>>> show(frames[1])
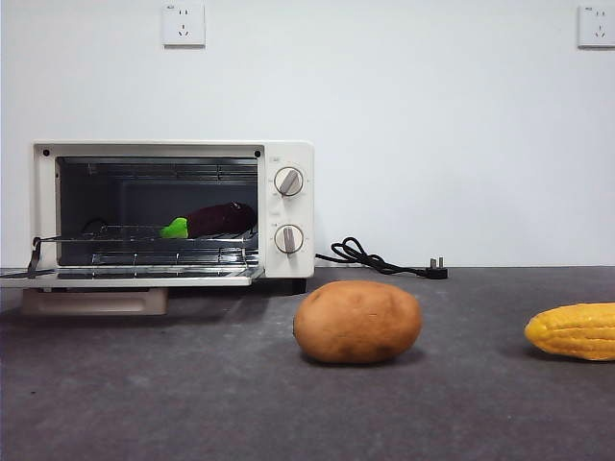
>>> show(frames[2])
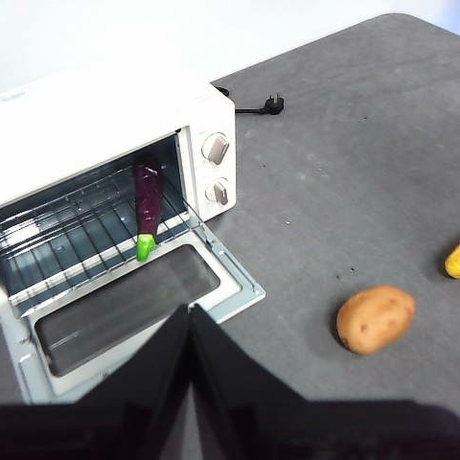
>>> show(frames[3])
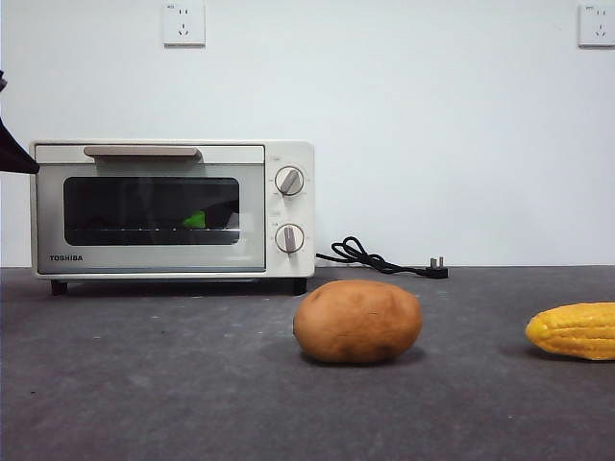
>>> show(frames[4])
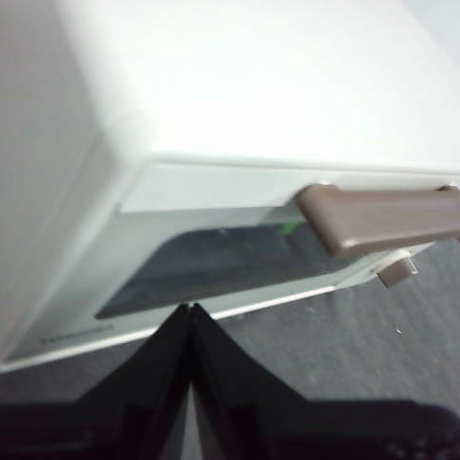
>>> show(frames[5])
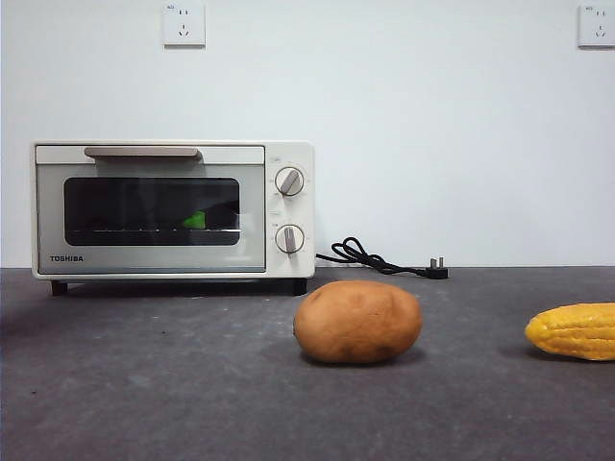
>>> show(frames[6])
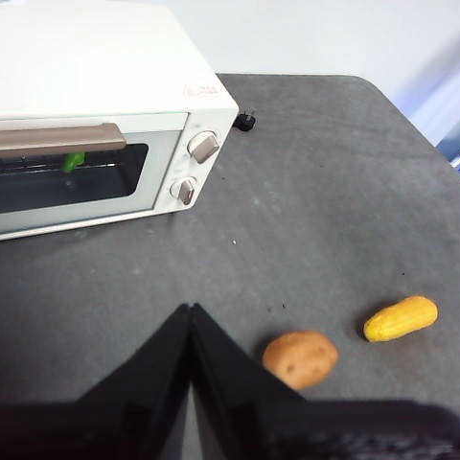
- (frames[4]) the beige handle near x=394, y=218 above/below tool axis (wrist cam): up: 1.3 cm
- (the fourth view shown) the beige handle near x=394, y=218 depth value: 18.2 cm
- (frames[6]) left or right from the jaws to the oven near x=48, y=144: left
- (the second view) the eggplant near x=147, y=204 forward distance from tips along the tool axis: 40.2 cm
